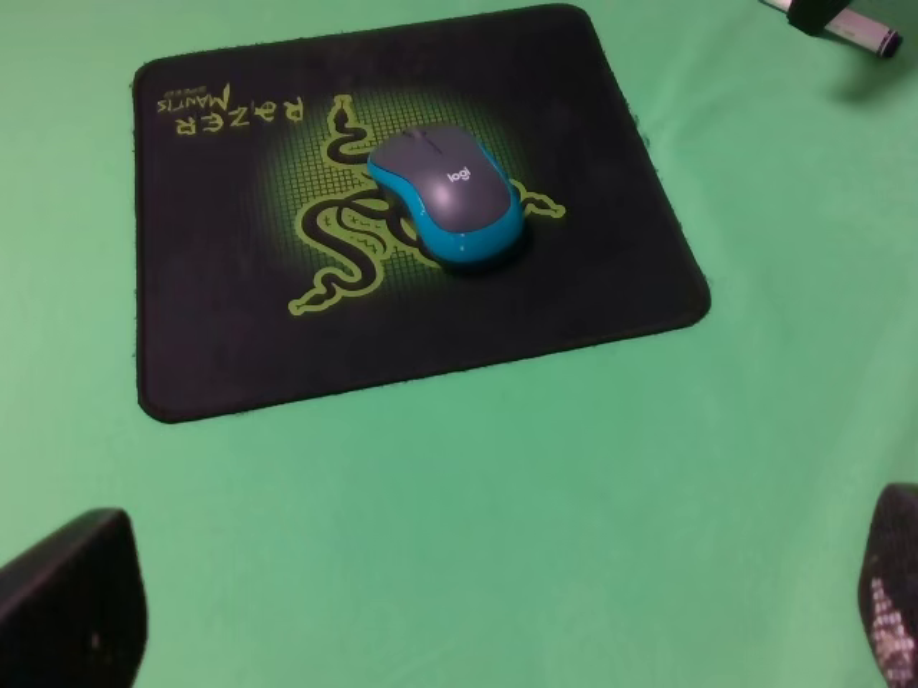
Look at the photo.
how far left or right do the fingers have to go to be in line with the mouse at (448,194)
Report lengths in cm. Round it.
1 cm to the left
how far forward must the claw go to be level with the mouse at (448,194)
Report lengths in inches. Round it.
about 12 in
